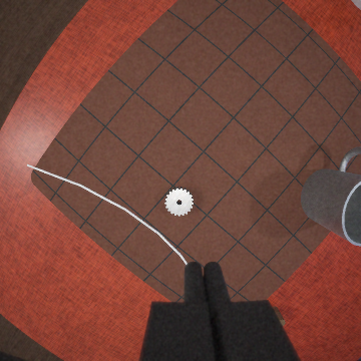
The estimated depth of the gear at pixel (179, 206) from the camera is 31 cm.
The actual distance between the gear at pixel (179, 206) and the point at (57, 179) is close to 17 cm.
As the crow flies, the point at (107, 83) to the point at (270, 1) is 26 cm.
The estimated depth of the point at (107, 83) from the camera is 31 cm.
